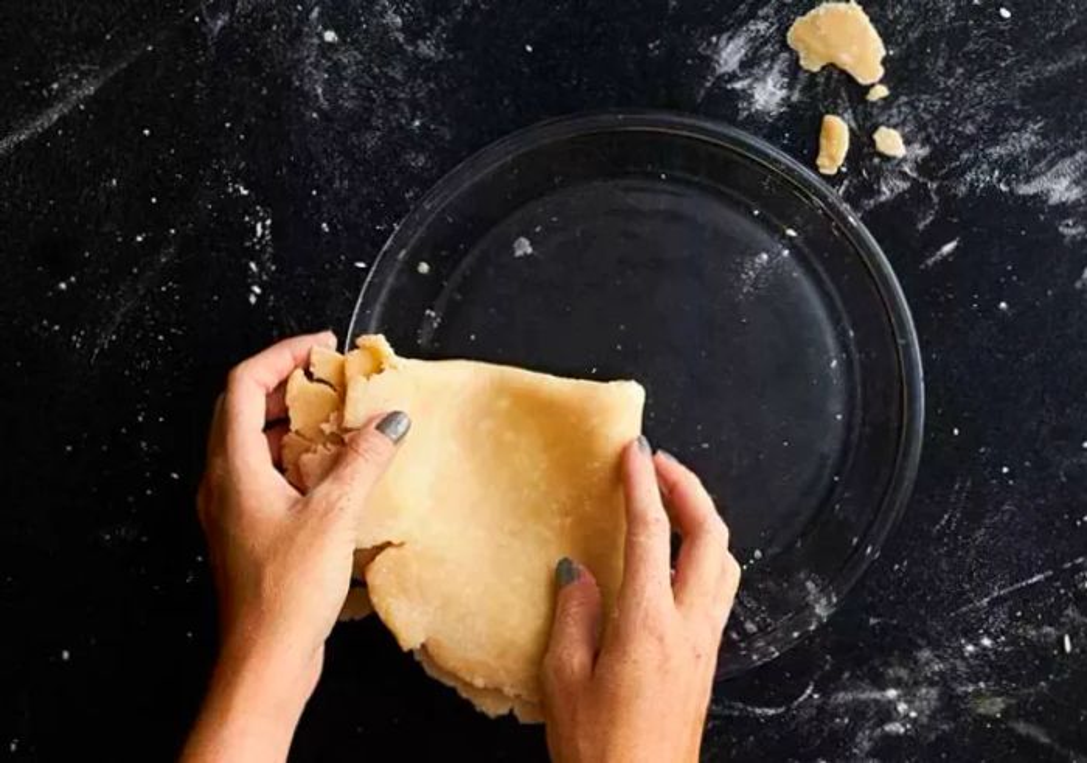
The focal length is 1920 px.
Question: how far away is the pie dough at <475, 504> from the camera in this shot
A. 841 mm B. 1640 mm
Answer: A

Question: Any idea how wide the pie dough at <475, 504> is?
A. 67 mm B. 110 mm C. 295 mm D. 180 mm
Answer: D

